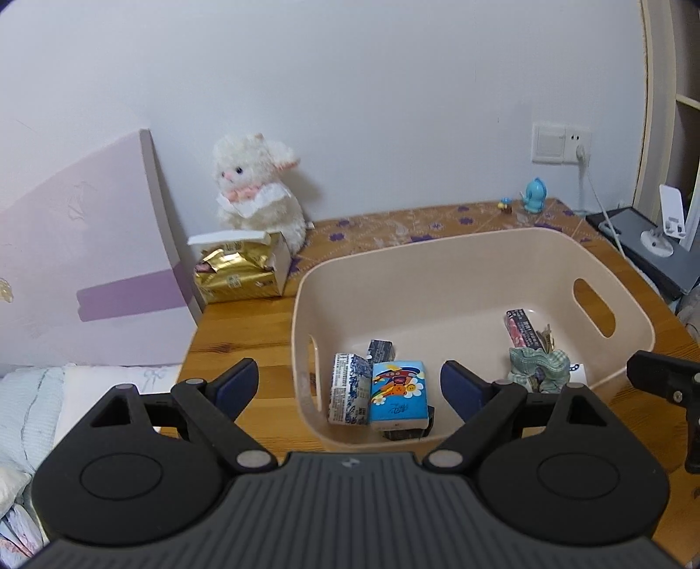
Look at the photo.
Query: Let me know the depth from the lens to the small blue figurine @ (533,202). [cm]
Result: 57.8
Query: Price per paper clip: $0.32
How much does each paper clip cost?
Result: Each paper clip costs $0.32.
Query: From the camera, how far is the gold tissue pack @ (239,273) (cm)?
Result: 46.6
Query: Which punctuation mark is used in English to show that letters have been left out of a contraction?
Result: An apostrophe is used to show the missing letters.
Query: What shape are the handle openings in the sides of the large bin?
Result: They are elongated ovals with rounded ends.
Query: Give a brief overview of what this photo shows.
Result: A pale, open bin with a few small packs and a piece of fabric inside sits on a wooden surface against a plain wall. A fluffy stuffed animal and a gold package stand behind it on the left, with a small blue figure and a dark flat device on the right. Black gripper parts fill the bottom of the view.
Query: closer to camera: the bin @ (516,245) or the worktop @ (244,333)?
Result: bin
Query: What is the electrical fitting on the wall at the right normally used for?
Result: Plugging in electrical devices
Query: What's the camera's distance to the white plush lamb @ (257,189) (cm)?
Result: 51.1
